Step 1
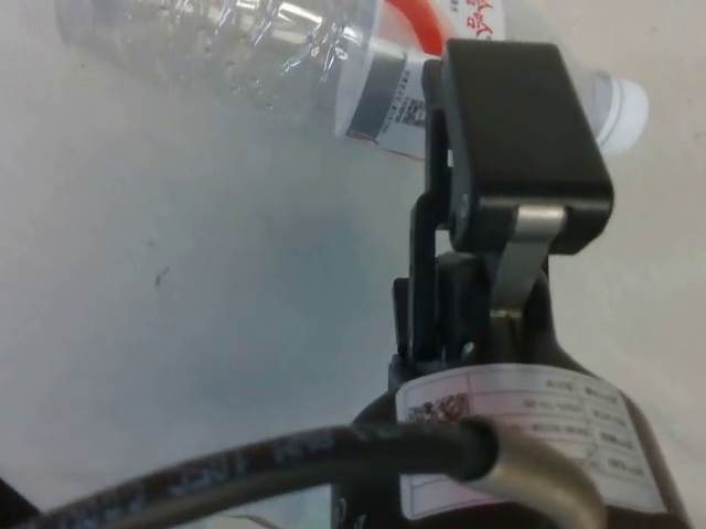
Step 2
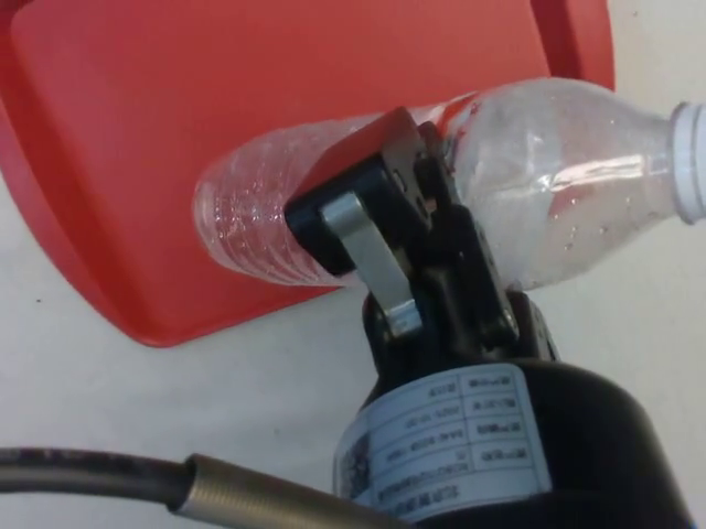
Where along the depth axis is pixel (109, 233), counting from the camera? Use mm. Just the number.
483

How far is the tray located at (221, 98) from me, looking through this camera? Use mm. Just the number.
450

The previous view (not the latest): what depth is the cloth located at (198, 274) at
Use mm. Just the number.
390

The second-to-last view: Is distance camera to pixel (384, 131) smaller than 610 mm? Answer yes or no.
yes

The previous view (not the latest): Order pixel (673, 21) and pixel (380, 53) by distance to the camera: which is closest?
pixel (380, 53)

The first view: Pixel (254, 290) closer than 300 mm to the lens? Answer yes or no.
no

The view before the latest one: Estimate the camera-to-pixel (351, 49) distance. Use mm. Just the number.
233

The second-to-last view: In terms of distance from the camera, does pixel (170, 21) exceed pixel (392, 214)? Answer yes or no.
no

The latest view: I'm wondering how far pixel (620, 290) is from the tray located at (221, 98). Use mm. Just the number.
304

